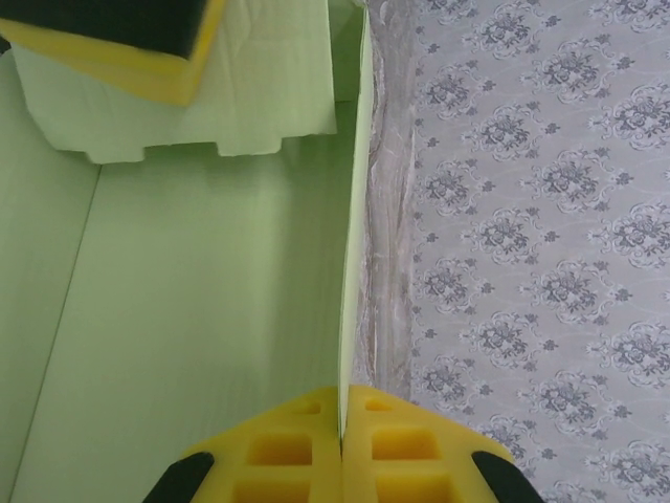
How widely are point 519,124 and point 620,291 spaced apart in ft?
0.67

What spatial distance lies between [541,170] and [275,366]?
413 millimetres

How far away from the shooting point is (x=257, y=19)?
9.8cm

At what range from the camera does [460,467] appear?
5.9 centimetres

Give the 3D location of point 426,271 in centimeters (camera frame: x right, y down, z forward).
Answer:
(10.9, 2.4, 49.7)

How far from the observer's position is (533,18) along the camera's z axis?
0.45 m

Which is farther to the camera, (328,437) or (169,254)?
(169,254)

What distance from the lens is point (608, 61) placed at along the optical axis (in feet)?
1.36

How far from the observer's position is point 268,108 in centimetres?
11.1

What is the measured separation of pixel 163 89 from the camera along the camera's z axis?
3.54 inches

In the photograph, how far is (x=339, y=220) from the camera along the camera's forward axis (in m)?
0.14

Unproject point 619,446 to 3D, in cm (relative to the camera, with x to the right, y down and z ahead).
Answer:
(28.4, 19.5, 40.6)

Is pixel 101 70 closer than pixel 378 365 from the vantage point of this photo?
Yes

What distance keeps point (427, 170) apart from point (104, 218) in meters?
0.41

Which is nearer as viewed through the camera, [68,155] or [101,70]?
[101,70]

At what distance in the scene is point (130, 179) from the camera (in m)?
0.14

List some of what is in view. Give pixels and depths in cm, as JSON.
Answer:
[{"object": "paper box", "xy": [188, 293], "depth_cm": 13.9}]

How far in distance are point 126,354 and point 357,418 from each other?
0.10 metres
